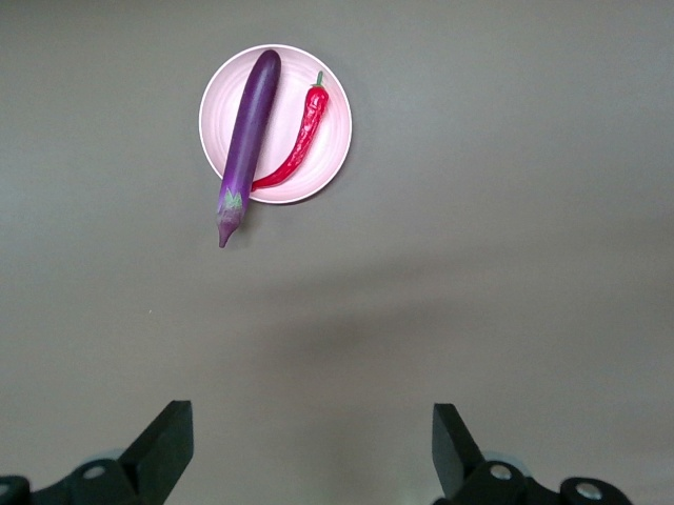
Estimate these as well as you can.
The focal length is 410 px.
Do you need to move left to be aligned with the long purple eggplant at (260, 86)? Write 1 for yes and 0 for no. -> 1
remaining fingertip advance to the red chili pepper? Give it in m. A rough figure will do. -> 0.37 m ahead.
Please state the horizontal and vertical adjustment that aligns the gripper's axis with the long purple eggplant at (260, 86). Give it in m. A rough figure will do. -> It's 0.09 m left and 0.24 m up in the gripper's frame.
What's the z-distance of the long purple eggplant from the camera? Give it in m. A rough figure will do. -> It's about 0.49 m away.
